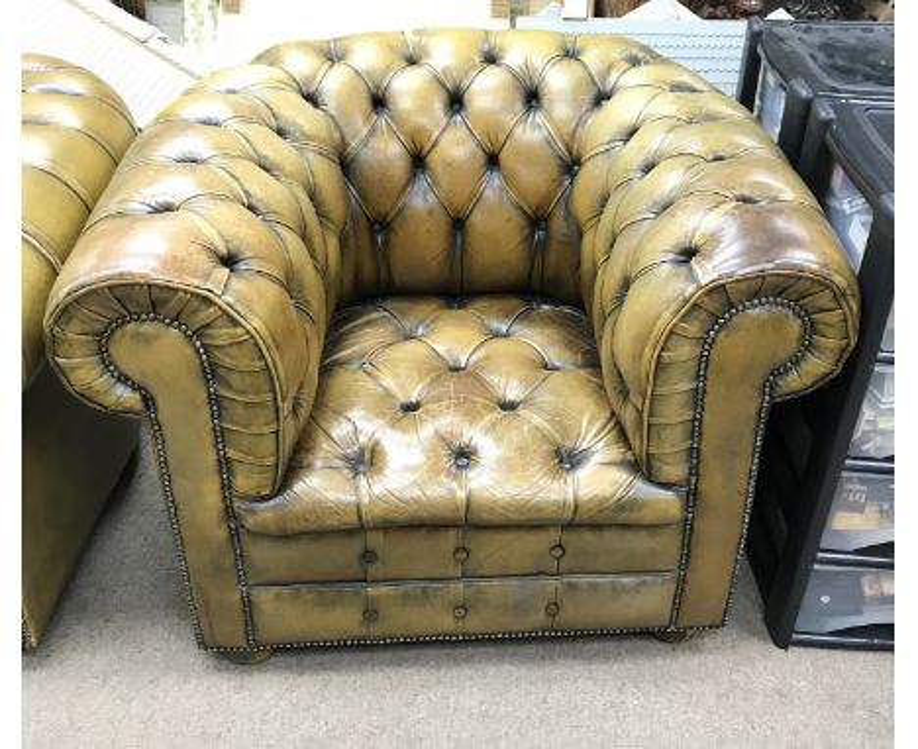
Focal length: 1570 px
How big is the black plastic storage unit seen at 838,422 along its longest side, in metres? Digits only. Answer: 0.7
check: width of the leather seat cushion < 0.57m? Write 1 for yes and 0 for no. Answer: 1
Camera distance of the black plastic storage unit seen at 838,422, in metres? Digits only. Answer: 2.1
